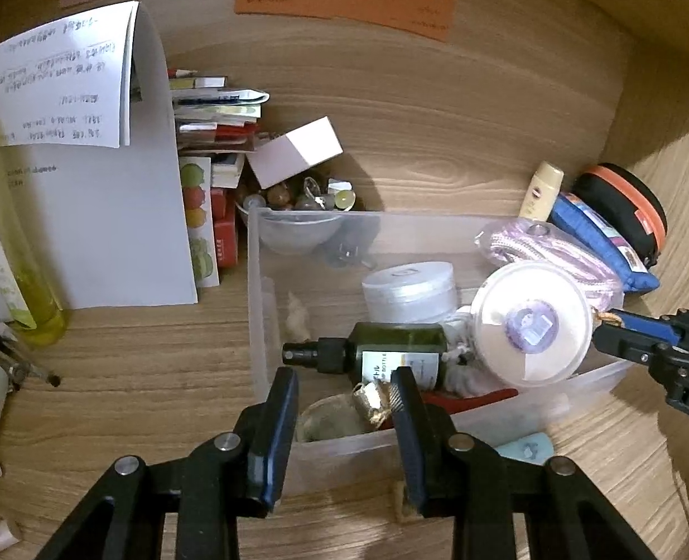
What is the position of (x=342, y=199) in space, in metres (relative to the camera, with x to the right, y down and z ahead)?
(-0.001, -0.068, 0.286)

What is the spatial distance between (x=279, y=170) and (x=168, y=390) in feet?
0.593

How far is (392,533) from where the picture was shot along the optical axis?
141 millimetres

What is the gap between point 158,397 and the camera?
0.183 metres

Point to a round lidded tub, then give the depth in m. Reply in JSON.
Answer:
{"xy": [531, 329], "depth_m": 0.154}

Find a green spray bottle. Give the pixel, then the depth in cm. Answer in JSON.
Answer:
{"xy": [391, 352], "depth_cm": 17.9}

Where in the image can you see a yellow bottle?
(1, 243)

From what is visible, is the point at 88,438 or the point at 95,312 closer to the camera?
the point at 88,438

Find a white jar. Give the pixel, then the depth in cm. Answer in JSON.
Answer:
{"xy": [411, 290], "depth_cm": 21.3}

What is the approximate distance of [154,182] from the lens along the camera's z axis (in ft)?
0.605

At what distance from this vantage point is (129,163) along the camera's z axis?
17.1 cm

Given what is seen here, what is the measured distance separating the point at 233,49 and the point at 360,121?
0.145 m

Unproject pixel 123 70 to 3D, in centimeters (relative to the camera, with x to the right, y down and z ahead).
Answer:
(-9.4, -9.0, 10.3)

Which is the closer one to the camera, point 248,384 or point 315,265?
point 248,384

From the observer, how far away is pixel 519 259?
8.54 inches

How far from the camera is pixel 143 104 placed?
0.148 meters

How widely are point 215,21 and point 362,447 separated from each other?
33.0 cm

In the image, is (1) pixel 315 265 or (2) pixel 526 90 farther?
(2) pixel 526 90

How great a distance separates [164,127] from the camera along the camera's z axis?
161mm

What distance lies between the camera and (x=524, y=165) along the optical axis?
0.396 meters

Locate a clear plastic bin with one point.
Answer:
(258,321)

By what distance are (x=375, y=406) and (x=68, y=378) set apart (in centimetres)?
20.9
